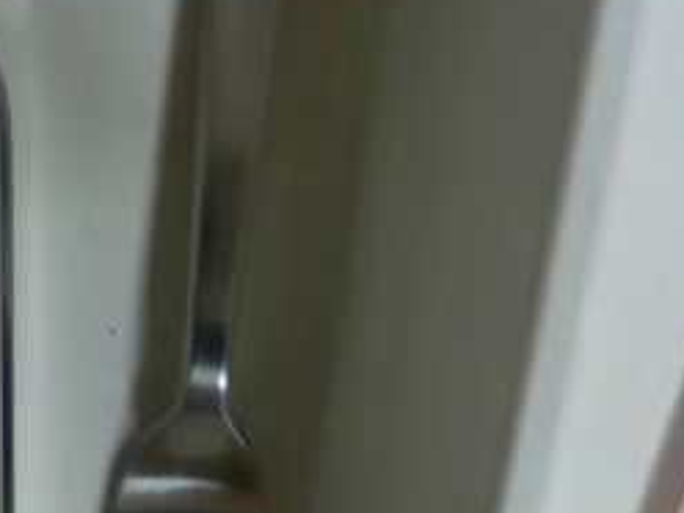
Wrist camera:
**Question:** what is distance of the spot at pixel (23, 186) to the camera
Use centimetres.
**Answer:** About 14.4 cm from the camera.

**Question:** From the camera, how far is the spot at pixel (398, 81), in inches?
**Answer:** It's 5.8 in away.

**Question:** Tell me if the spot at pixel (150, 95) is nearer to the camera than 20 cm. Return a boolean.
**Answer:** true

